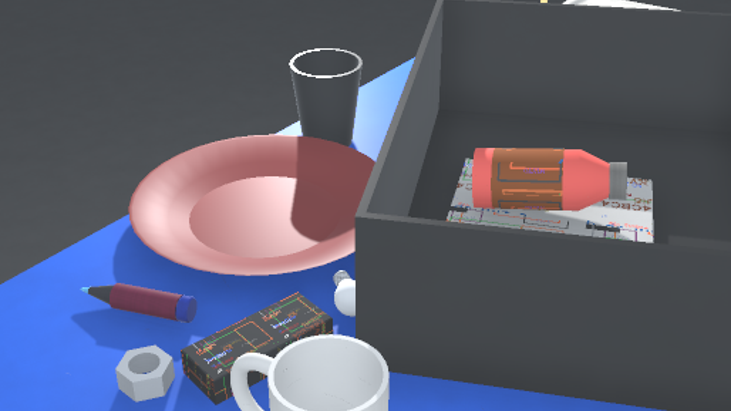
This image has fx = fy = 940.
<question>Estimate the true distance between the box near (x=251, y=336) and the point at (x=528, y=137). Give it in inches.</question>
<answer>15.5</answer>
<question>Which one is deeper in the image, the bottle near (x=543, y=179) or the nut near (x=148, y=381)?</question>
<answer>bottle</answer>
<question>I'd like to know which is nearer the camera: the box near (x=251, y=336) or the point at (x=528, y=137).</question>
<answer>box near (x=251, y=336)</answer>
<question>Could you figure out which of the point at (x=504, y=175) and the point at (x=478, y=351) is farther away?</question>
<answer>point at (x=504, y=175)</answer>
